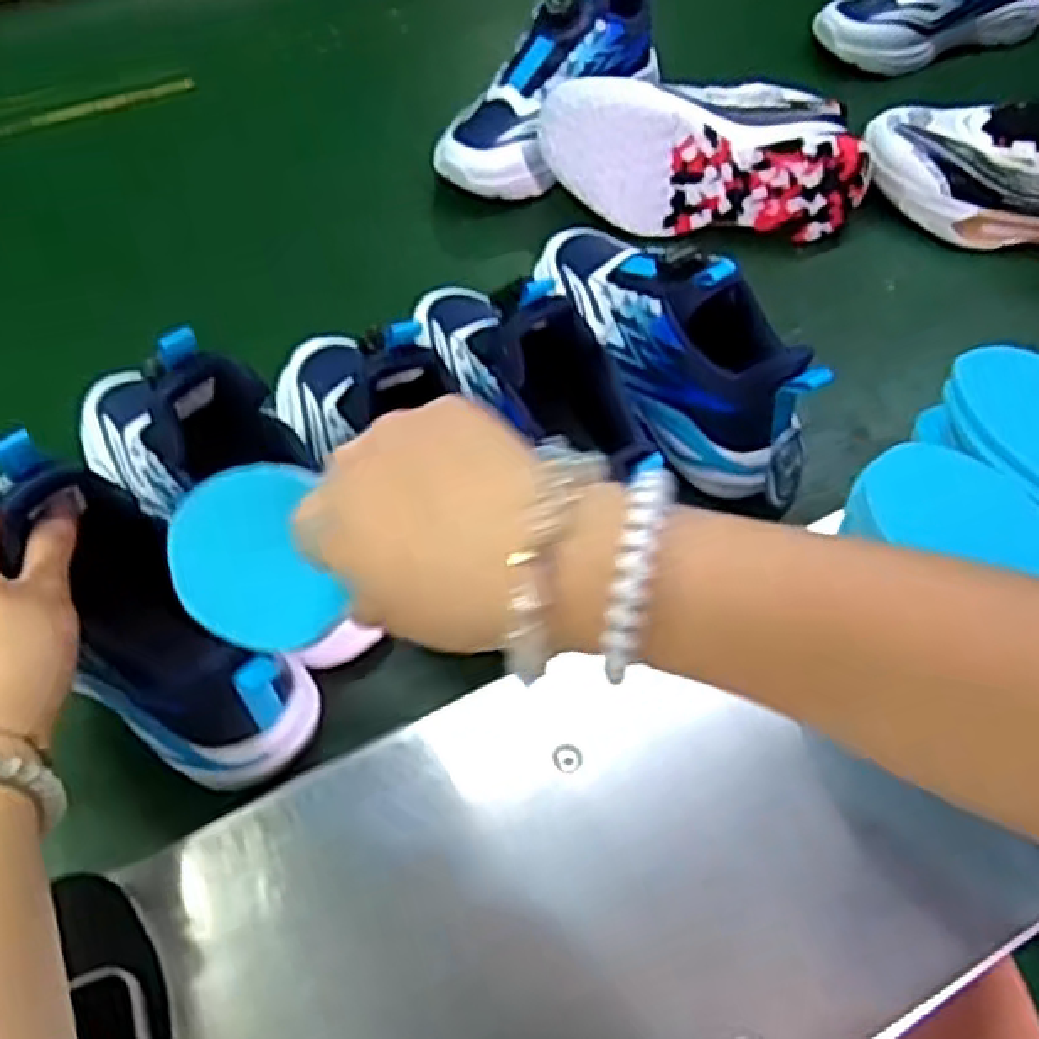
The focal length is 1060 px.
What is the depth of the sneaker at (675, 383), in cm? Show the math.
Edge pixels: (555, 233), (793, 503)
True size across the view: about 22.7 cm
Apparent size = sqrt((793 - 555)^2 + (503 - 233)^2) = 360 px
Depth = focal length * true size / apparent size = 1060 * 22.7 / 360 = 66.8 cm
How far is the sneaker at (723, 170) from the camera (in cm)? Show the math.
Edge pixels: (540, 153), (869, 168)
True size across the view: about 24.5 cm
Apparent size = sqrt((869 - 540)^2 + (168 - 153)^2) = 329 px
Depth = focal length * true size / apparent size = 1060 * 24.5 / 329 = 78.9 cm
